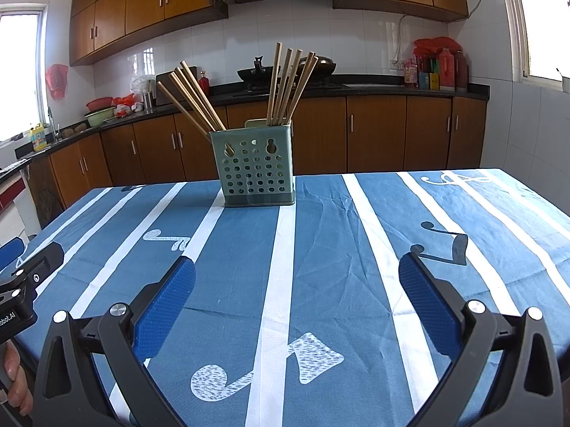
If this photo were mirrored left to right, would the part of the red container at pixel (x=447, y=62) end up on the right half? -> No
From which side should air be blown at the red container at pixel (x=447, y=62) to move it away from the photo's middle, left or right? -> Left
